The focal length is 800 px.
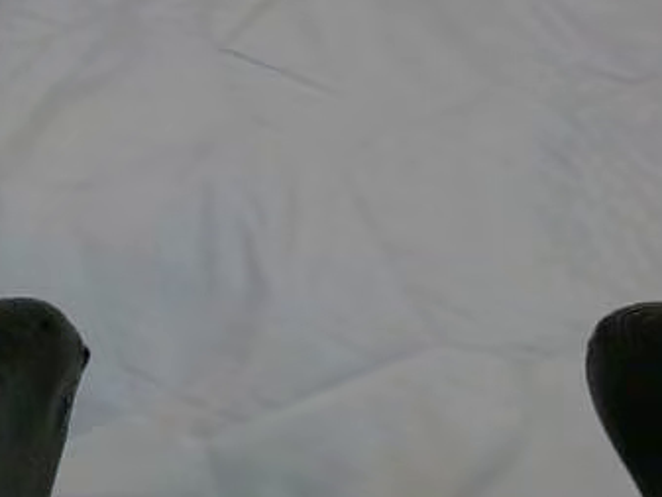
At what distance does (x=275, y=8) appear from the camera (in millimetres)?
402

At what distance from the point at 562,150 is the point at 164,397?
197 mm

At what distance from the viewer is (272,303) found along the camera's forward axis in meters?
0.30

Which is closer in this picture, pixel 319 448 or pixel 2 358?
pixel 2 358

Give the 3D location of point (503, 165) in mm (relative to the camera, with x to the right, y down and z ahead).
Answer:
(72, -34, 341)

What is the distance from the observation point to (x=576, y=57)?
389mm

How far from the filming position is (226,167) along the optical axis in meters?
0.34

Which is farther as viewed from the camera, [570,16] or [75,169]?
[570,16]

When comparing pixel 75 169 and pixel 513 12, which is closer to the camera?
pixel 75 169

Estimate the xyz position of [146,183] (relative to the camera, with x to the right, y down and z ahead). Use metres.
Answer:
(-0.078, -0.027, 0.329)

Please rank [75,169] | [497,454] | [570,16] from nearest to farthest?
[497,454] < [75,169] < [570,16]

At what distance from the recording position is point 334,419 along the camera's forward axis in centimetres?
28.2

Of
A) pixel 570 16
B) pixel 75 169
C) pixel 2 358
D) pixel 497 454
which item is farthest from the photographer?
pixel 570 16

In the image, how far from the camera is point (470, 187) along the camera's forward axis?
0.33m

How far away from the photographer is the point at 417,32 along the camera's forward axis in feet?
1.30

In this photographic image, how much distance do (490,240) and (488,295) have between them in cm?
2.5

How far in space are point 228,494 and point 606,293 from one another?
0.516 ft

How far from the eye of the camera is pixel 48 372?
3.48 inches

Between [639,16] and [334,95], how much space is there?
166mm

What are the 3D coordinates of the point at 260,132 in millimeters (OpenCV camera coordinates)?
(-31, -50, 347)

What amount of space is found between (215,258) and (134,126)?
79mm

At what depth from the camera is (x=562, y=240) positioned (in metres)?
0.32

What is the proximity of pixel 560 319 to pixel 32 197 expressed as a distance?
21.5 centimetres
